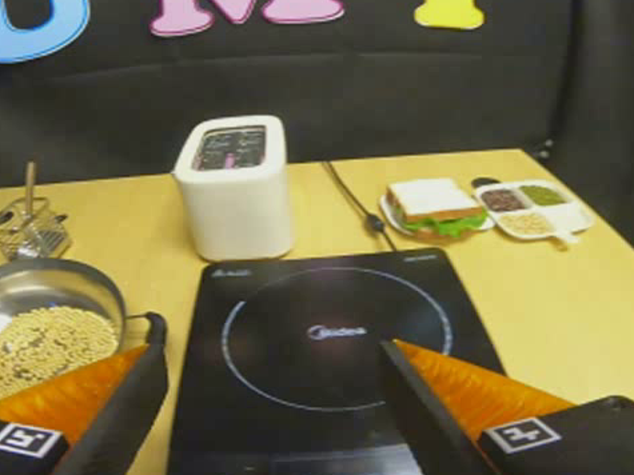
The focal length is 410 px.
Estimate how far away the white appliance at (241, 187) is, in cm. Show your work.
Real size ≈ 12.1 cm
Edges: (182, 193), (287, 184)
Size in the image = √((287 − 182)² + (193 − 184)²) = 105 px
Distance from the camera = focal length × real size / size in the image = 410 × 12.1 / 105 = 47.2 cm
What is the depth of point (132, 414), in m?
0.11
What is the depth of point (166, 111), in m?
0.79
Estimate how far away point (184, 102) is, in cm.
78.1
